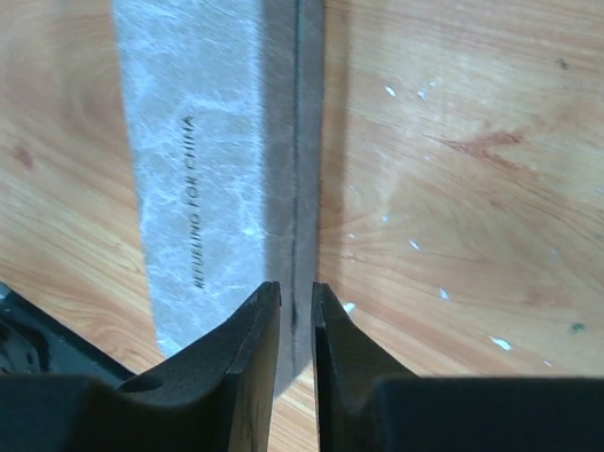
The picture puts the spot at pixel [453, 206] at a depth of 6 inches.
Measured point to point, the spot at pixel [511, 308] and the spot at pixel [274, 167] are 4 inches apart.
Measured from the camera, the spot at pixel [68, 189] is 11 inches away.
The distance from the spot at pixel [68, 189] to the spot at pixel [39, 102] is 2 inches.
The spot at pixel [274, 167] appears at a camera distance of 6 inches.
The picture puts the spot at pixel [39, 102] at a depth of 10 inches.
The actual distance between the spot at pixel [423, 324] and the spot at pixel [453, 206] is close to 2 inches.
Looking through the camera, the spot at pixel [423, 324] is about 7 inches away.
